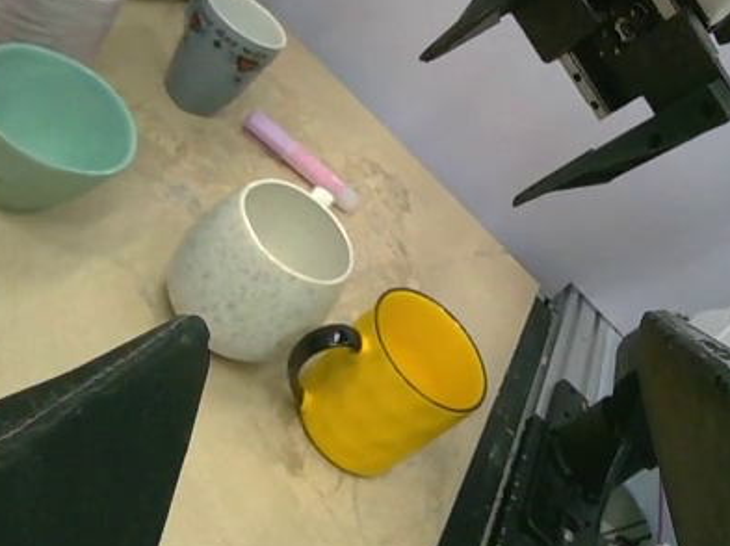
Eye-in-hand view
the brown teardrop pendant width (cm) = not found
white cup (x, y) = column 257, row 268
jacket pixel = no jacket visible
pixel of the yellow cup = column 396, row 377
